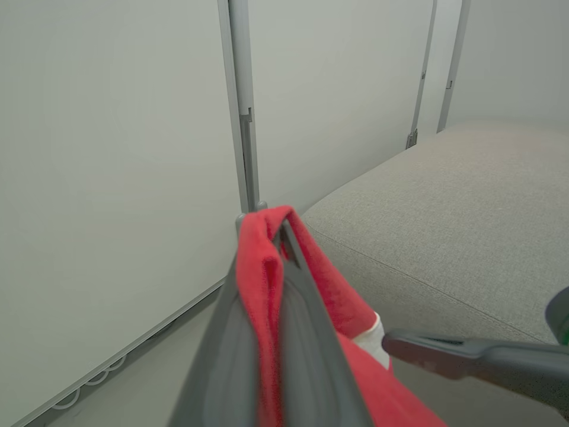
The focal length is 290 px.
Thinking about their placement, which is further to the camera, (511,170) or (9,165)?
(511,170)

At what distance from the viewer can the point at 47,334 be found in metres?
0.488

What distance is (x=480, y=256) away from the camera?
1.323 ft

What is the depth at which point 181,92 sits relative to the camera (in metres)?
0.534

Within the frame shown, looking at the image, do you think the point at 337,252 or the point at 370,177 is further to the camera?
the point at 370,177

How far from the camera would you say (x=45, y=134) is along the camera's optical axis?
0.400 m

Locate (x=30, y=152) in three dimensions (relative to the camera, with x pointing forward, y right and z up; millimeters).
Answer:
(393, -365, 88)

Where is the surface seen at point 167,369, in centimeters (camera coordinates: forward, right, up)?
(65.5, -26.6, -35.5)

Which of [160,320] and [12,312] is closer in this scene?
[12,312]

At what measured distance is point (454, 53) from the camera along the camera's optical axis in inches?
50.17

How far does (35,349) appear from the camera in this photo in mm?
480

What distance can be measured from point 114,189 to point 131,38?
0.251 meters

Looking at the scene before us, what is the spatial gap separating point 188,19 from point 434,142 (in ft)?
2.339

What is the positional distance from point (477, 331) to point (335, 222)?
25.6 centimetres

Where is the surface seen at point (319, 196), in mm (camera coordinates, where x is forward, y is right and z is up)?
(1034, 122, 63)

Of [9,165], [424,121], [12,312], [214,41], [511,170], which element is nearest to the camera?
[9,165]

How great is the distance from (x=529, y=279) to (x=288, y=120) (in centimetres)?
61.4

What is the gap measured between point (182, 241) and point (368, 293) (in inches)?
16.15

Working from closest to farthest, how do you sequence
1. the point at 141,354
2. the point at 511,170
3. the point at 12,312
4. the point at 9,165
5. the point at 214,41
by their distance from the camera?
the point at 9,165 → the point at 12,312 → the point at 214,41 → the point at 511,170 → the point at 141,354

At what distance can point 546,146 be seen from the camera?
2.406ft

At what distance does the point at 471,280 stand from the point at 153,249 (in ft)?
1.826

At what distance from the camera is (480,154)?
2.311 ft

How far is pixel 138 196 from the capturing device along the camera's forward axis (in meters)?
0.537
